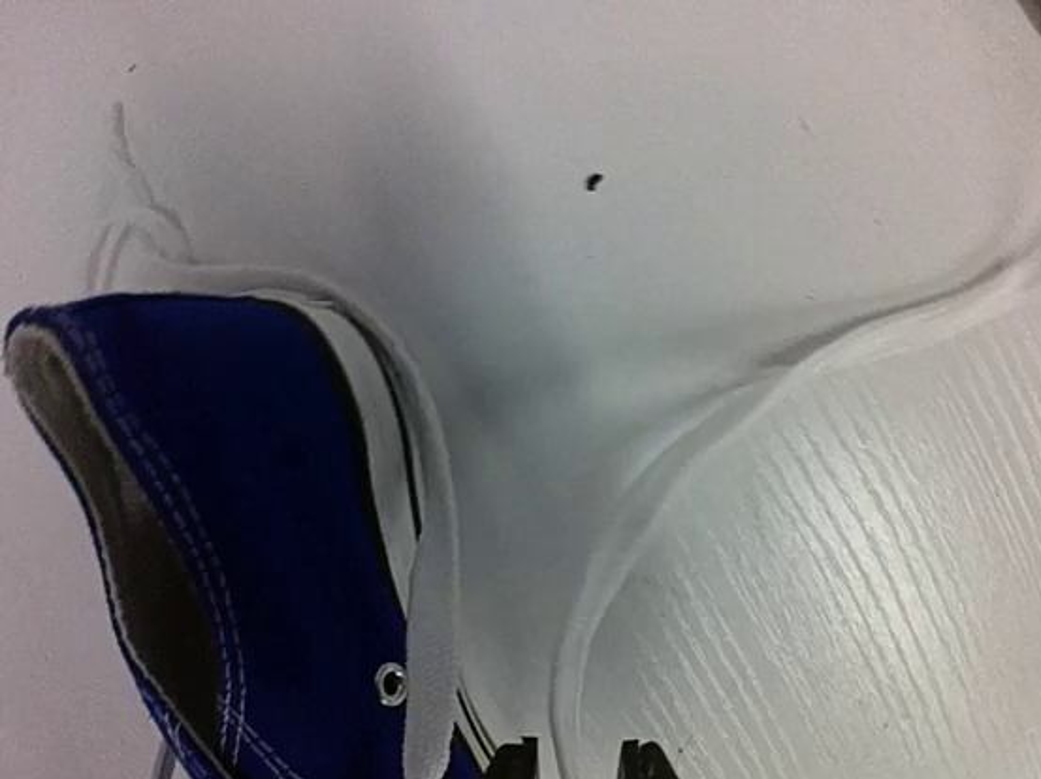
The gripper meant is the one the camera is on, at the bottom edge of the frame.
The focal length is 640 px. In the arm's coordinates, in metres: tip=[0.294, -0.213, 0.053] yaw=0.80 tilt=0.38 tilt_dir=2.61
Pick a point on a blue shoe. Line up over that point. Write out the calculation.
Blue shoe: at (240, 441)
Spot straight below the gripper: (611, 638)
Offset right in the image ~ -0.059 m
Offset up in the image ~ 0.052 m
Image right, in the arm's axes = (cos(yaw), sin(yaw)) = (cos(0.80), sin(0.80)) = (0.697, 0.717)
Image up, in the arm's axes = (-sin(yaw), cos(yaw)) = (-0.717, 0.697)
Move = offset right * image right + offset up * image up = -0.059 * (0.697, 0.717) + 0.052 * (-0.717, 0.697) = (-0.078, -0.006) m
Target = tip + move = (0.294, -0.213) + (-0.078, -0.006) = (0.216, -0.219) m
Distance to move = sqrt((-0.078)**2 + (-0.006)**2) = 0.078 m
Lined up already (within 0.02 m)? 0.078 >= 0.02, so no
